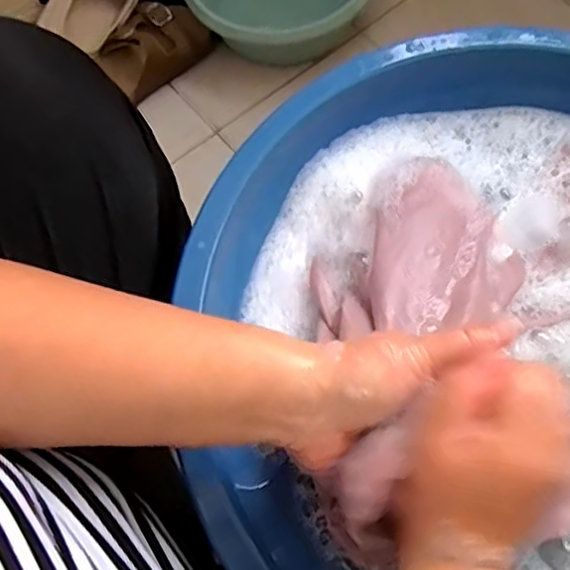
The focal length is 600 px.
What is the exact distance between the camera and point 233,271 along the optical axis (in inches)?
17.74

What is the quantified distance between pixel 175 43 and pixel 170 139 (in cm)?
15.2

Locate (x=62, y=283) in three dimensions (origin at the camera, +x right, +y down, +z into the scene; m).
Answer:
(-0.109, -0.001, 0.310)

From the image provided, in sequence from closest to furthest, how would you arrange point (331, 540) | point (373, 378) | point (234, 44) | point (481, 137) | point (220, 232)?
point (373, 378)
point (331, 540)
point (220, 232)
point (481, 137)
point (234, 44)

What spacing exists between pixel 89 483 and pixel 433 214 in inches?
11.47

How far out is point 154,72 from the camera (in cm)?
95.4

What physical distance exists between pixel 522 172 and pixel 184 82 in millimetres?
646

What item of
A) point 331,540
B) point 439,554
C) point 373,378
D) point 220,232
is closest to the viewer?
point 439,554

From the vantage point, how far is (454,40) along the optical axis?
476 mm

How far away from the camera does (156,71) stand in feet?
3.137

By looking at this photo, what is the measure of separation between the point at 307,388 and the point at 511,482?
0.333 ft

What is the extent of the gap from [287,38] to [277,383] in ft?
2.447

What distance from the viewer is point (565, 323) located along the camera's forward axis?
43.1 centimetres

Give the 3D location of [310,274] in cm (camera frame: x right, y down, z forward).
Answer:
(2.0, -0.8, 46.2)

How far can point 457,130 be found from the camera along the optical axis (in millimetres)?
506

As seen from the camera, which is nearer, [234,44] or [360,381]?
[360,381]

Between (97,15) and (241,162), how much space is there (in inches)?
25.38

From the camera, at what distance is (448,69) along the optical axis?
1.575ft

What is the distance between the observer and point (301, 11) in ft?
3.503

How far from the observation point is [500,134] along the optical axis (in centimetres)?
50.1

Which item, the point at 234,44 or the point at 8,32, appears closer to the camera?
the point at 8,32

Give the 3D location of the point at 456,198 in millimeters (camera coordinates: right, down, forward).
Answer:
(134, -68, 460)

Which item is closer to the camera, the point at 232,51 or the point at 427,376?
the point at 427,376
